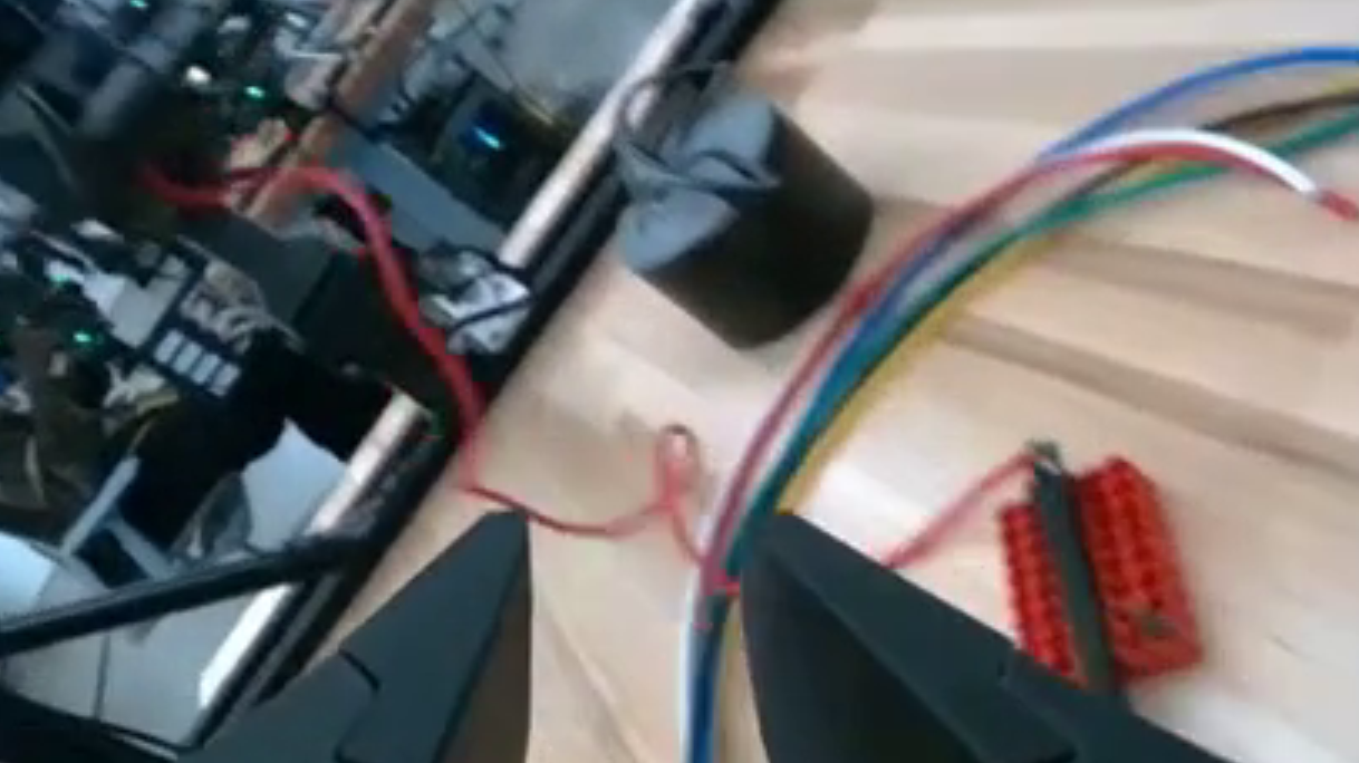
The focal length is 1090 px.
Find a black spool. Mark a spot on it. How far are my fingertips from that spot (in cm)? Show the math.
Where the fingertips would meet: pixel (652, 544), depth ≈ 10.9 cm
Black spool: pixel (748, 215), depth ≈ 47.9 cm
Forward = object depth - fingertip depth = 47.9 - 10.9 = 37.0 cm
Right of the fingertips ≈ 7.8 cm
Down from the fingertips ≈ -8.2 cm
Total distance = √(forward² + right² + down²) = √(37.0² + 7.8² + (-8.2)²) = 38.7 cm
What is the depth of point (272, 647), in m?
0.793
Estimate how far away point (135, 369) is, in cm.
234.3
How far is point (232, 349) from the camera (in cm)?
229.5
